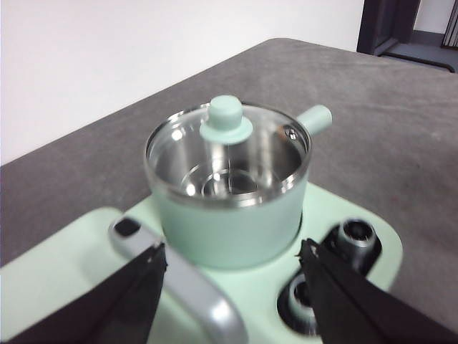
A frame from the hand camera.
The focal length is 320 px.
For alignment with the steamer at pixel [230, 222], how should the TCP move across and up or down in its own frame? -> The gripper should go 0.4 centimeters left and 6.1 centimeters down.
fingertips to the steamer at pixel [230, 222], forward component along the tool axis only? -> 13.0 centimeters or so.
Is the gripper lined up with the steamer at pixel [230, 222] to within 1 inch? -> Nope.
